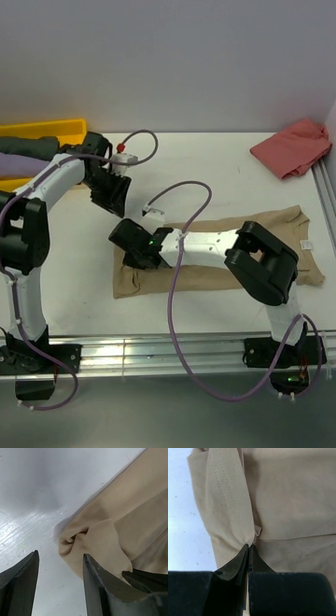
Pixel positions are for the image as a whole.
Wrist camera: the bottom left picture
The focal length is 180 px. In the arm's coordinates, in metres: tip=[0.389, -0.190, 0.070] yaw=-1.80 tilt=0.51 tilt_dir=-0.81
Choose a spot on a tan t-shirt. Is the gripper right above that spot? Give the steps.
Tan t-shirt: at (153, 501)
Going straight down, the gripper lands at: (46, 528)
Error right in the image ≈ 0.129 m
Error up in the image ≈ 0.022 m
Image right, in the arm's axes = (cos(yaw), sin(yaw)) = (cos(-1.80), sin(-1.80)) = (-0.227, -0.974)
Image up, in the arm's axes = (-sin(yaw), cos(yaw)) = (0.974, -0.227)
Move = error right · image right + error up · image up = 0.129 · (-0.227, -0.974) + 0.022 · (0.974, -0.227) = (-0.008, -0.131) m
Goal = tip + move = (0.389, -0.190) + (-0.008, -0.131) = (0.381, -0.321) m
Distance to move = √((-0.008)² + (-0.131)²) = 0.131 m
Lined up (within 0.02 m)? 0.131 ≥ 0.02, so no
